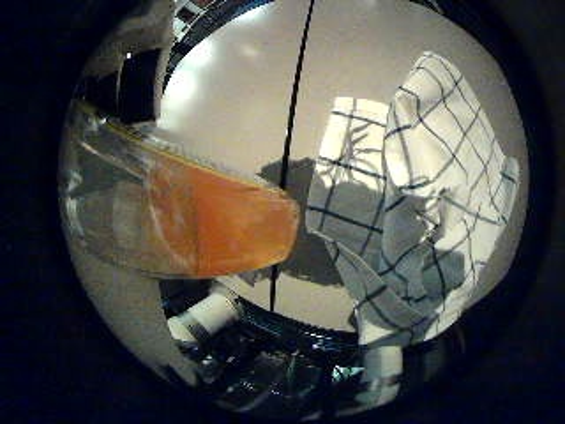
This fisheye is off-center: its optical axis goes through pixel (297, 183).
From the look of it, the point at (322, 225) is 14.6 centimetres from the camera.
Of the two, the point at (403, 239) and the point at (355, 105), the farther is the point at (355, 105).
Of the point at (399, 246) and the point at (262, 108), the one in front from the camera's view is the point at (399, 246).
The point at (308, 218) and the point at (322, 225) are 2.0 centimetres apart.
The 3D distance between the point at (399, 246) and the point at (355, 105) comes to 16.4 centimetres.
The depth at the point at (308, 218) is 14.0 centimetres.
